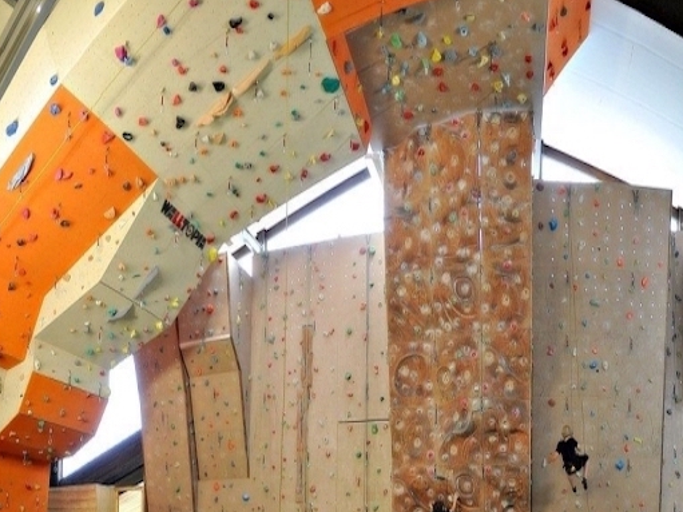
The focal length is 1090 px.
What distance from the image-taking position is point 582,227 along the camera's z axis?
41.3 feet

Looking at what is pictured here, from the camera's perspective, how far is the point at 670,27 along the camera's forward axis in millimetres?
10401

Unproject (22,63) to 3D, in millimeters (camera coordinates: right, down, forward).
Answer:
(-2904, -1770, 10454)

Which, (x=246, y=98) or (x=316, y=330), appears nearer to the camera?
(x=246, y=98)

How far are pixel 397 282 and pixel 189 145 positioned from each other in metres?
2.87

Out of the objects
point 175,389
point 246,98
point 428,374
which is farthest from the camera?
point 175,389

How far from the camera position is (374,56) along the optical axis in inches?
417

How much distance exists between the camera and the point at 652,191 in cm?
1265

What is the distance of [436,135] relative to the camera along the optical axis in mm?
11844

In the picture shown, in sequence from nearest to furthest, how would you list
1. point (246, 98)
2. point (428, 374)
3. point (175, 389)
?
point (246, 98)
point (428, 374)
point (175, 389)

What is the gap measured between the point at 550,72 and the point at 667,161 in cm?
420

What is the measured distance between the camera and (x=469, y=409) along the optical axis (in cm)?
1157

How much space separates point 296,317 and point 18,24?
23.0 ft

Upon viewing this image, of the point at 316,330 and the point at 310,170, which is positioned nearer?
the point at 310,170

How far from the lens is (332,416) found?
13.5 metres

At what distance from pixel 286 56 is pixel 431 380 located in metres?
4.07

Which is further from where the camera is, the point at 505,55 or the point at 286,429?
the point at 286,429

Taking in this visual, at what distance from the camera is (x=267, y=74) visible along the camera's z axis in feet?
31.8

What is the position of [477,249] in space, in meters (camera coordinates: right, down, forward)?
(1.45, -0.07, 11.60)

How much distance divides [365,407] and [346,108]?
4169 millimetres

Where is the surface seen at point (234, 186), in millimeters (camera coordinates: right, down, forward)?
(-1045, -691, 11049)

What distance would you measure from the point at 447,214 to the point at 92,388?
176 inches

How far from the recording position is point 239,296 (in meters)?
14.5
